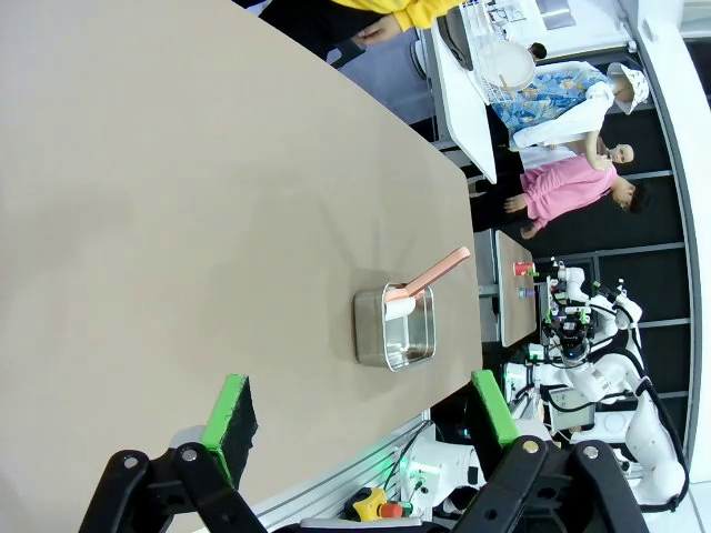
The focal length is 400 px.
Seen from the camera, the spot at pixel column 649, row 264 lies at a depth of 358.9 cm.
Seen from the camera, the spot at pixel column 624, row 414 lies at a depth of 332.6 cm.
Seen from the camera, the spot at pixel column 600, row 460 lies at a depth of 8.8 cm.
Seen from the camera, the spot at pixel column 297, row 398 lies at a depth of 45.5 cm.
